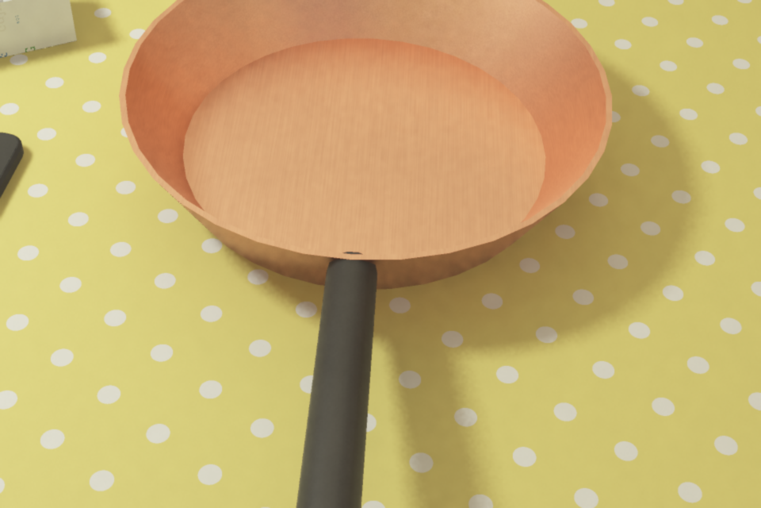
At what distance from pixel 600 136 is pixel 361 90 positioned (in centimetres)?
14.4

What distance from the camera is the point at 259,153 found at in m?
0.610

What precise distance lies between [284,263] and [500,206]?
4.70 inches

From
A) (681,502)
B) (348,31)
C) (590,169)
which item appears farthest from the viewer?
(348,31)

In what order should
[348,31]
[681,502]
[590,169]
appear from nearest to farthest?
1. [681,502]
2. [590,169]
3. [348,31]

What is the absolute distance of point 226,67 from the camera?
25.63 inches

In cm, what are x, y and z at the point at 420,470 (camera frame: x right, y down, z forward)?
(1.6, 8.8, 48.6)

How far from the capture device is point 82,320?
0.534 meters

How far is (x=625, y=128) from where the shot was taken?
641 mm

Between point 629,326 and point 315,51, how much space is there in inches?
9.66

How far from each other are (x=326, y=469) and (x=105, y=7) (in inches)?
15.45

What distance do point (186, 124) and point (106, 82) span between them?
63 millimetres

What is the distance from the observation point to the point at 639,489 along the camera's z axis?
0.483m

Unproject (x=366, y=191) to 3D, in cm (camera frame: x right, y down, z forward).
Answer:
(-0.7, -3.1, 59.3)

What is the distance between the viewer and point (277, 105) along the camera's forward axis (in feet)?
2.090

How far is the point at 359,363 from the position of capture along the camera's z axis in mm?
453

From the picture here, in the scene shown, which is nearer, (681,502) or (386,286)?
(681,502)

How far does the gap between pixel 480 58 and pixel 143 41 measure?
186mm

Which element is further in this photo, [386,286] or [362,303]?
[386,286]

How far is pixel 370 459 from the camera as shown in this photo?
1.603 ft

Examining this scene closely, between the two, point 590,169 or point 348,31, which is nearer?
point 590,169

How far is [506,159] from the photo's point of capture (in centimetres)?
61.4

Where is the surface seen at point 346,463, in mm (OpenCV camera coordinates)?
(-12, 71, 410)
